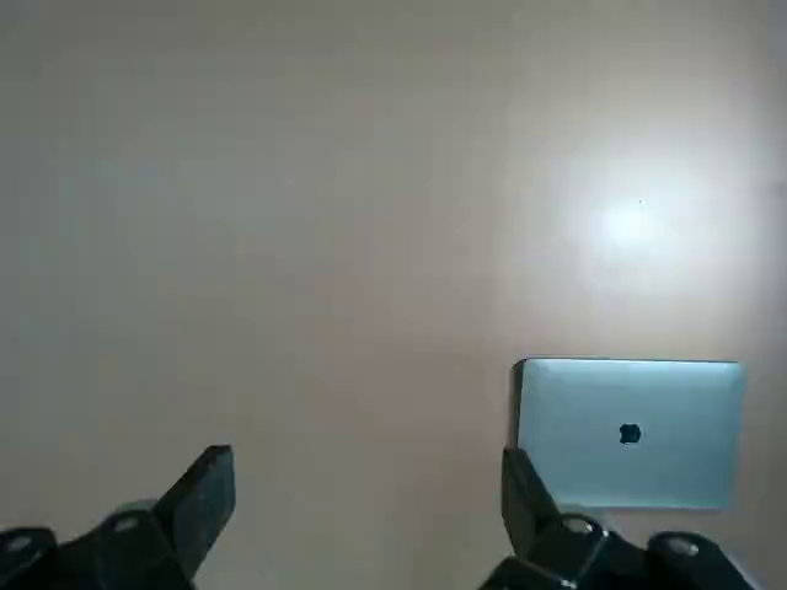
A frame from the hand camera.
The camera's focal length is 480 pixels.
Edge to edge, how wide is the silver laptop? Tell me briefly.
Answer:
I'd put it at 21.0 centimeters.
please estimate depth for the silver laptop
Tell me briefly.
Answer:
64.6 centimeters or so.
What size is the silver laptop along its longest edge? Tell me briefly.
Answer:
Approximately 30.3 centimeters.
